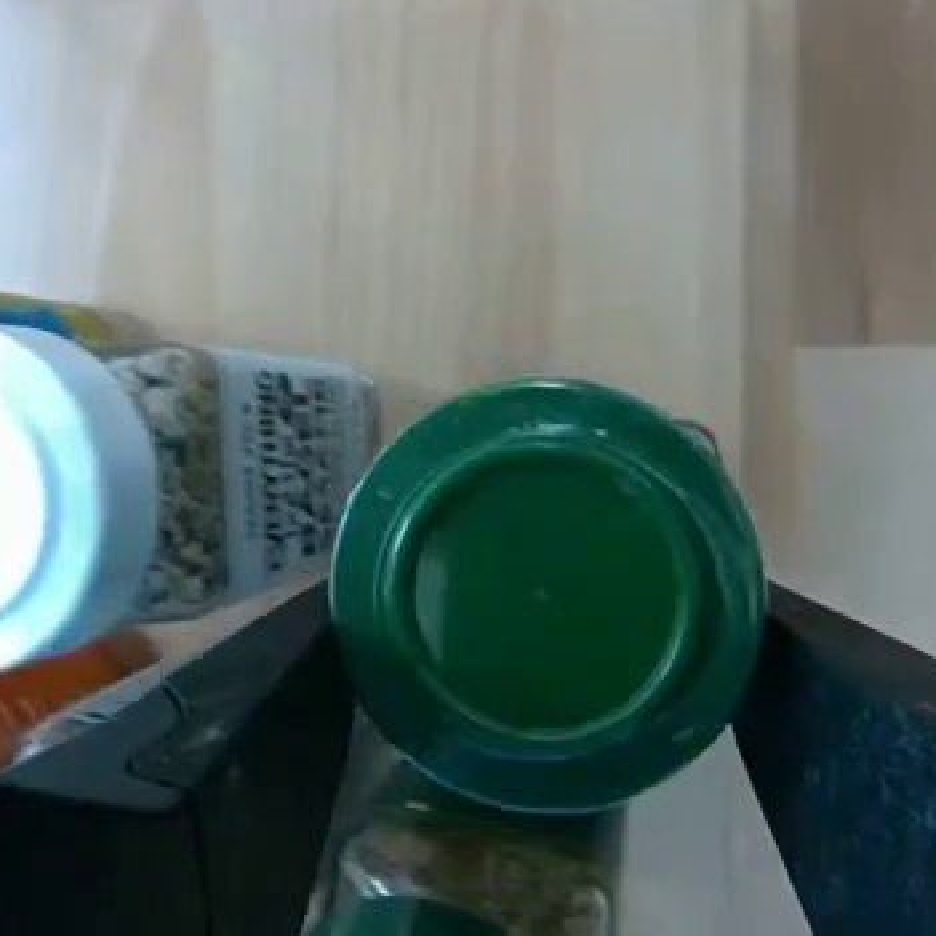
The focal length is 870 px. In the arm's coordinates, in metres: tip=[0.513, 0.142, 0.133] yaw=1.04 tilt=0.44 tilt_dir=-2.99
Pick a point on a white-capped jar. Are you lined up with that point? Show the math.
White-capped jar: at (65, 492)
Going straight down, the gripper lands at: (544, 613)
Gap right in the image ≈ -0.054 m
Gap up in the image ≈ 0.016 m
Image right, in the arm's axes = (cos(yaw), sin(yaw)) = (cos(1.04), sin(1.04)) = (0.506, 0.862)
Image up, in the arm's axes = (-sin(yaw), cos(yaw)) = (-0.862, 0.506)
Move = gap right × image right + gap up × image up = -0.054 × (0.506, 0.862) + 0.016 × (-0.862, 0.506) = (-0.041, -0.038) m
Target = tip + move = (0.513, 0.142) + (-0.041, -0.038) = (0.472, 0.104) m
Length of the move = √((-0.041)² + (-0.038)²) = 0.056 m
Lined up (within 0.02 m)? 0.056 ≥ 0.02, so no
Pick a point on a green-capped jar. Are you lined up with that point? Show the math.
Green-capped jar: at (550, 588)
Going straight down, the gripper lands at: (544, 613)
Gap right in the image ≈ 0.006 m
Gap up in the image ≈ 0.008 m
Image right, in the arm's axes = (cos(yaw), sin(yaw)) = (cos(1.04), sin(1.04)) = (0.506, 0.862)
Image up, in the arm's axes = (-sin(yaw), cos(yaw)) = (-0.862, 0.506)
Move = gap right × image right + gap up × image up = 0.006 × (0.506, 0.862) + 0.008 × (-0.862, 0.506) = (-0.004, 0.009) m
Target = tip + move = (0.513, 0.142) + (-0.004, 0.009) = (0.509, 0.151) m
Length of the move = √((-0.004)² + 0.009²) = 0.010 m
Lined up (within 0.02 m)? 0.010 < 0.02, so yes
